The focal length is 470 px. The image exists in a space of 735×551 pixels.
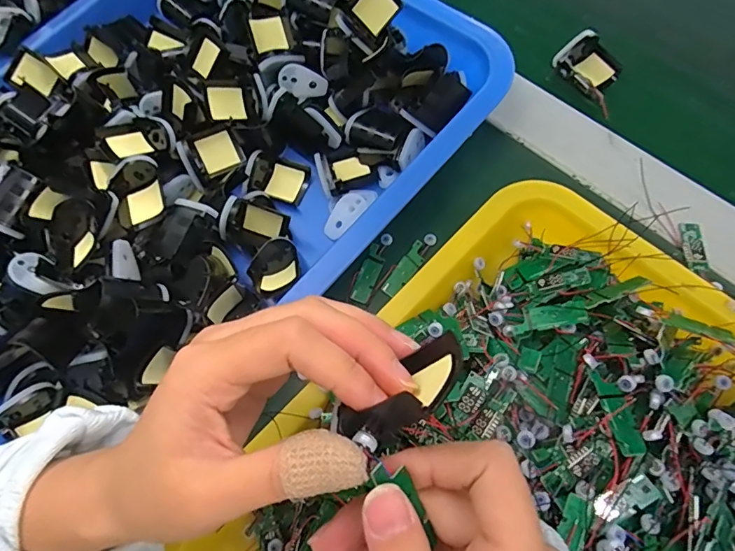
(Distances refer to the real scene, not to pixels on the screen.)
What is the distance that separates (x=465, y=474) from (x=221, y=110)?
12.17 inches

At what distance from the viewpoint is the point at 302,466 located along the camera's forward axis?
146 millimetres

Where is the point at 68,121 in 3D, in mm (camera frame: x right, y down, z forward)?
(-203, -105, 319)

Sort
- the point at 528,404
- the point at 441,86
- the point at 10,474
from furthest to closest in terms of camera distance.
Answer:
the point at 441,86 → the point at 528,404 → the point at 10,474

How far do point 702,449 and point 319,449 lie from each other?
19.4 cm

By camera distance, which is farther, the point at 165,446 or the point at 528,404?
the point at 528,404

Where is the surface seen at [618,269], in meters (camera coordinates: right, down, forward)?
(0.151, -0.004, 0.284)

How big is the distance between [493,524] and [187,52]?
0.380 meters

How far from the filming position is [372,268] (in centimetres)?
32.7

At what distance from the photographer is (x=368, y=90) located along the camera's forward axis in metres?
0.340

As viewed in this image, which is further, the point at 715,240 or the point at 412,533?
the point at 715,240

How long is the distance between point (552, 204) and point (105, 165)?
310 millimetres

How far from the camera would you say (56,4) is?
1.313 feet

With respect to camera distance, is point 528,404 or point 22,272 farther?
point 22,272

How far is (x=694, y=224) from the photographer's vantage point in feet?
1.027

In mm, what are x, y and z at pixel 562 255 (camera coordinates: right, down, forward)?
(122, -12, 294)

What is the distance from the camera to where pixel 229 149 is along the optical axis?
1.147ft

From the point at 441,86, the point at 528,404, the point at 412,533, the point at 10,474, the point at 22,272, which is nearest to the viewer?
the point at 412,533

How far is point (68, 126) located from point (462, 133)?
10.53 inches

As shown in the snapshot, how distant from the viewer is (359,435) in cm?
14.9

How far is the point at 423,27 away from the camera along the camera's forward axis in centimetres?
35.6

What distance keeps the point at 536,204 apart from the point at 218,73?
0.821ft

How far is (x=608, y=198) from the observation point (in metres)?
0.328
